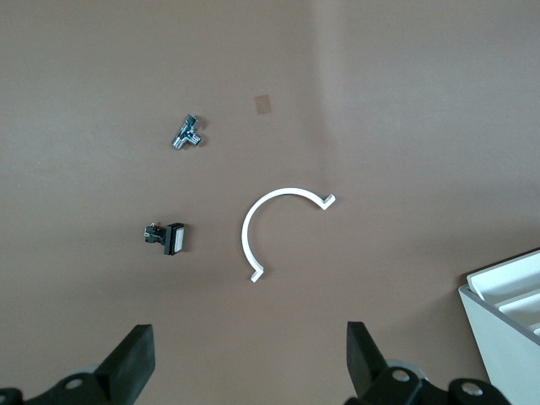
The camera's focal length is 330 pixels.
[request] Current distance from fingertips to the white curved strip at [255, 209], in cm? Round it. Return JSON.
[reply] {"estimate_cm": 40}
